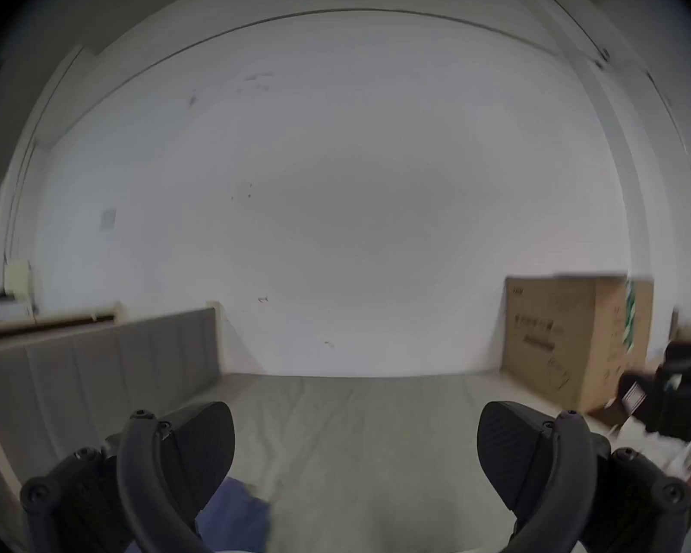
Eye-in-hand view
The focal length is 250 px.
nearer of the spot at (300, 501) and the spot at (302, 331)	The spot at (300, 501)
the spot at (416, 144) z distance from camera	114.5 cm
lens-to-spot at (332, 135) distance	117.4 cm
